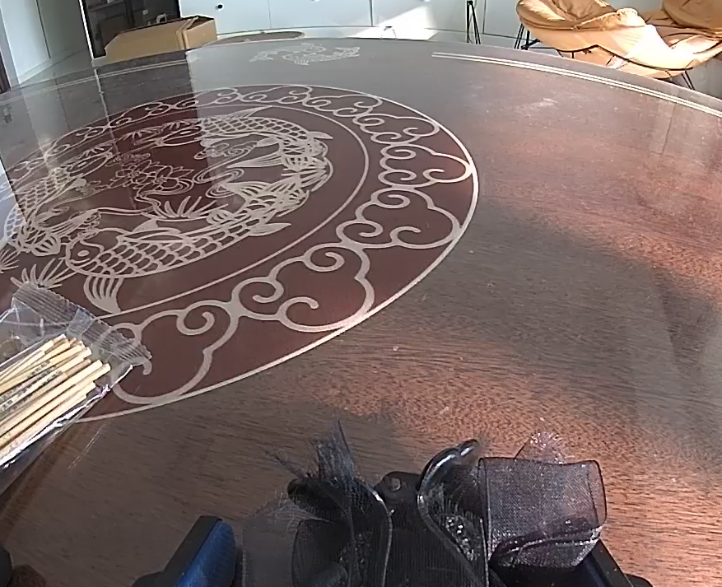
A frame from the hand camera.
| camera range to the hair clip near x=421, y=585 | 0.075 m |
| Distance (the point at x=342, y=91, the hair clip near x=421, y=585) | 0.346 m |
| the point at x=310, y=417 depth | 0.140 m |
| the point at x=374, y=538 camera range | 0.083 m |
